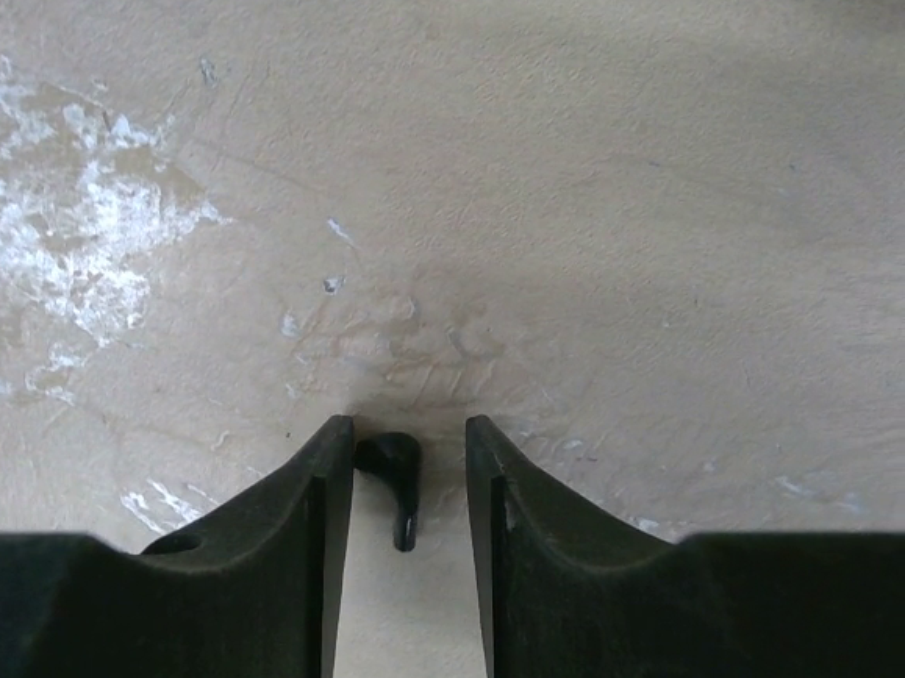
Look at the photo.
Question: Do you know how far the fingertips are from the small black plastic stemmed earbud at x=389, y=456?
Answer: 10 mm.

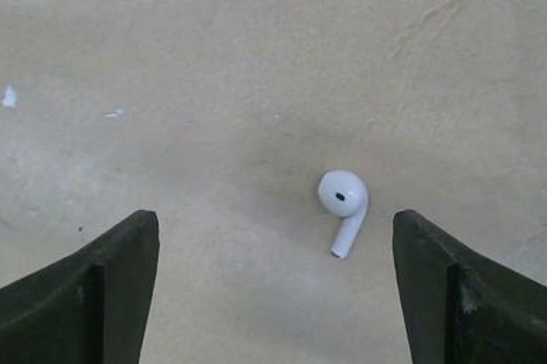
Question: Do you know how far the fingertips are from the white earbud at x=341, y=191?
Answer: 45 mm.

